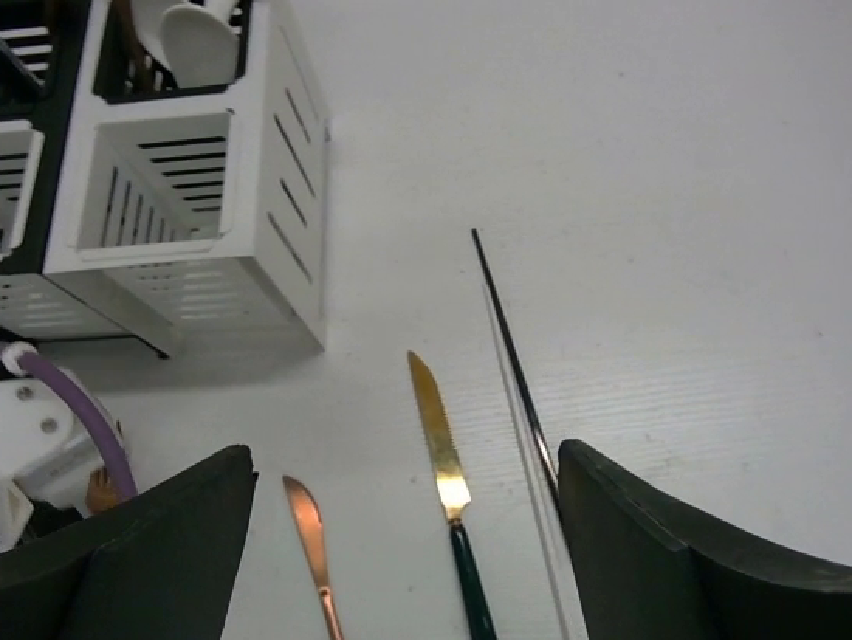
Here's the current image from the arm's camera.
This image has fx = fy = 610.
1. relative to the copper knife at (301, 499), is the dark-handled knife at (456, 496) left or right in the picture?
Right
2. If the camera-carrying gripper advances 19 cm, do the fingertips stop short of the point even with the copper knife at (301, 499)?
No
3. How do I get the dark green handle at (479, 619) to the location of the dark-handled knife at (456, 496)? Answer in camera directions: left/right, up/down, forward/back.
Left 1.2 cm, up 6.4 cm, forward 2.7 cm
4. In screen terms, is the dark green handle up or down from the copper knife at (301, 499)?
Down
